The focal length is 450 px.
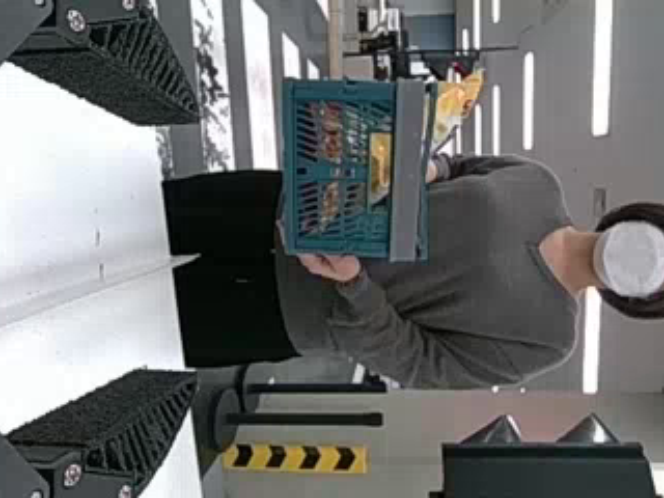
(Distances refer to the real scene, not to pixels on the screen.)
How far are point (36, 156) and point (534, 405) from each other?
9.797ft

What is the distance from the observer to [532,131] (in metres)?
5.751

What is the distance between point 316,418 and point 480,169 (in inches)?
74.56

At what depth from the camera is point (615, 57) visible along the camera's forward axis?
337.5cm

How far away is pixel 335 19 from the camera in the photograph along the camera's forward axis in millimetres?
6048

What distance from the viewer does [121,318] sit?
1.761 feet

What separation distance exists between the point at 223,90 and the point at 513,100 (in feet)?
18.165

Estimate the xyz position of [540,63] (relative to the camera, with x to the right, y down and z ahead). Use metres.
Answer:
(2.585, -2.307, 5.371)

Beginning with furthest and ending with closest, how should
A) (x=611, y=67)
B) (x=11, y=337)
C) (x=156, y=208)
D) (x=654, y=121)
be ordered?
(x=611, y=67) > (x=654, y=121) > (x=156, y=208) > (x=11, y=337)

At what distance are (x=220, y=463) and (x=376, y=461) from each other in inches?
33.63

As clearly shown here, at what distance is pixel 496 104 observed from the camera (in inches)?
311.92

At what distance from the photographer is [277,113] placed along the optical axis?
367.2 centimetres

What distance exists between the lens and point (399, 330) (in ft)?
2.491

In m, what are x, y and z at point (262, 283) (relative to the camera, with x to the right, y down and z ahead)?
(-0.129, 0.064, 0.857)

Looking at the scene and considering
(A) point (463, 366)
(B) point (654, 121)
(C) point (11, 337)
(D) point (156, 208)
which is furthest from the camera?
(B) point (654, 121)

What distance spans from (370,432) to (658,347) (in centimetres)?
200.5

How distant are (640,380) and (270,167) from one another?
3.142 meters

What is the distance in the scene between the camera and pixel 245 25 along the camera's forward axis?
3.032m

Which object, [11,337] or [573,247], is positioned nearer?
[11,337]

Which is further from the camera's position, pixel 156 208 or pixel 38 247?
pixel 156 208

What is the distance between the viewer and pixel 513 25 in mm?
6533

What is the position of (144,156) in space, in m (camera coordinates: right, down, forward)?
(-0.235, -0.117, 0.582)

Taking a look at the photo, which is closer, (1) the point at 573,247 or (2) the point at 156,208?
(2) the point at 156,208
